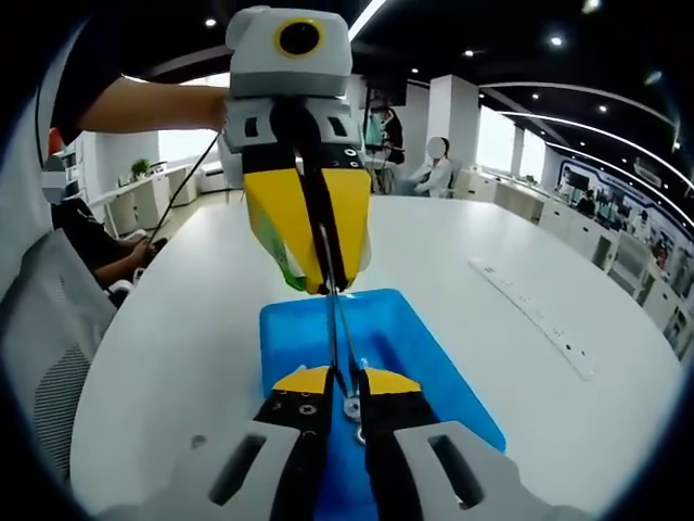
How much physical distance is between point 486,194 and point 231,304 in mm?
3260

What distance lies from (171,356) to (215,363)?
0.177 ft

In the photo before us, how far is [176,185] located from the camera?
293.3cm

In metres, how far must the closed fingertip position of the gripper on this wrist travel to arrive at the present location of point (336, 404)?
0.056

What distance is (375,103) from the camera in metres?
1.537

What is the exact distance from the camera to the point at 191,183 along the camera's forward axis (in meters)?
3.260

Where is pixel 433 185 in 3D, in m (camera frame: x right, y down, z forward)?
(0.824, -0.785, 2.031)

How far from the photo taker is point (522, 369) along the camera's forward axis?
6.88 inches

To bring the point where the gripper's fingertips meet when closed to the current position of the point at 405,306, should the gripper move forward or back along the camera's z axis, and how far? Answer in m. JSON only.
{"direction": "forward", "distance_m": 0.064}

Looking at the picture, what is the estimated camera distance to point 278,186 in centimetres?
9.0

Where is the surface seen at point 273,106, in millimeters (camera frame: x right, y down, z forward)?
(-46, -97, 110)

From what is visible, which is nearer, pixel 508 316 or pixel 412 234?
pixel 508 316

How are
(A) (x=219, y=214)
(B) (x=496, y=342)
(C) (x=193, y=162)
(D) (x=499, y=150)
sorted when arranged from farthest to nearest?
(D) (x=499, y=150) → (C) (x=193, y=162) → (A) (x=219, y=214) → (B) (x=496, y=342)

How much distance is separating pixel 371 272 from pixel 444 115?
14.276 ft

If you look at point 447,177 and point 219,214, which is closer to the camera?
point 219,214

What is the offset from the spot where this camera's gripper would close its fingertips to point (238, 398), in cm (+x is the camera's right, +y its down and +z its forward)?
(-9.5, 4.7, 2.3)

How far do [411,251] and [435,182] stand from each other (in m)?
1.954

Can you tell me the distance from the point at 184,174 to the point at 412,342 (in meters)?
4.271

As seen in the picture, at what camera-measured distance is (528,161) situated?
13.064 ft

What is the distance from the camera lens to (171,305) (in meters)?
0.230

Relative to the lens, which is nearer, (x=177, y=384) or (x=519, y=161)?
(x=177, y=384)

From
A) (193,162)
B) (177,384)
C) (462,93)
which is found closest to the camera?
(177,384)

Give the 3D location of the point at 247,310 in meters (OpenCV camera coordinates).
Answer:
(-0.116, 0.052, 0.242)

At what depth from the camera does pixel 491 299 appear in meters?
0.284

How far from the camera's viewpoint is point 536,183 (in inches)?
144.89

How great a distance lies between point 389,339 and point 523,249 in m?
0.491

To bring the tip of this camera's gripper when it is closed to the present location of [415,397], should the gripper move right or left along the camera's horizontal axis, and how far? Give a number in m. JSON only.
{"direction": "right", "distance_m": 0.022}
